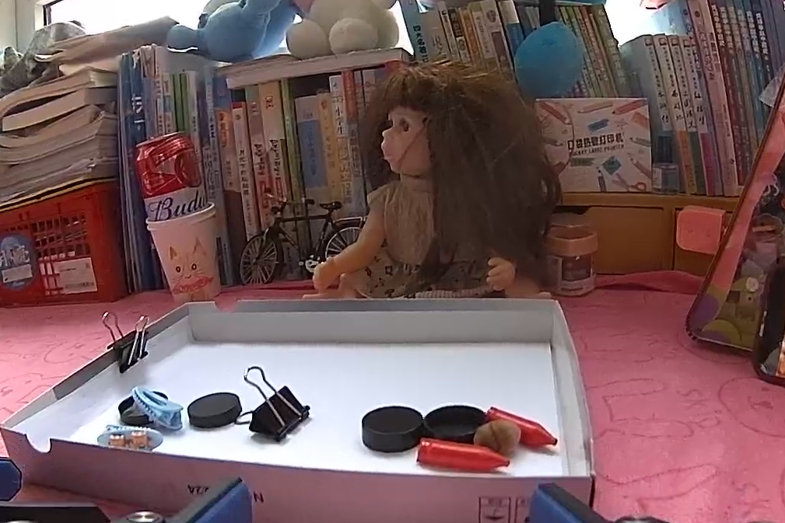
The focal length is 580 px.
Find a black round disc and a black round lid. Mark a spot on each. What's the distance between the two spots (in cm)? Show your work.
Black round disc: pixel (457, 423), depth ≈ 30.4 cm
Black round lid: pixel (387, 430), depth ≈ 29.9 cm
Gap across the image ≈ 3.7 cm
Depth gap = 30.4 - 29.9 = 0.5 cm
Distance = sqrt(gap across the image^2 + depth gap^2) = sqrt(3.7^2 + 0.5^2) = 3.7 cm
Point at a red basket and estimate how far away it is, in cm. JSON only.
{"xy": [54, 248], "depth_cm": 65.2}
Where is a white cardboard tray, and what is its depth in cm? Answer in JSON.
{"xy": [353, 357], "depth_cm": 41.9}
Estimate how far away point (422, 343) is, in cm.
43.5
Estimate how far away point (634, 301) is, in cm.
50.7
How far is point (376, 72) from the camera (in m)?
0.575
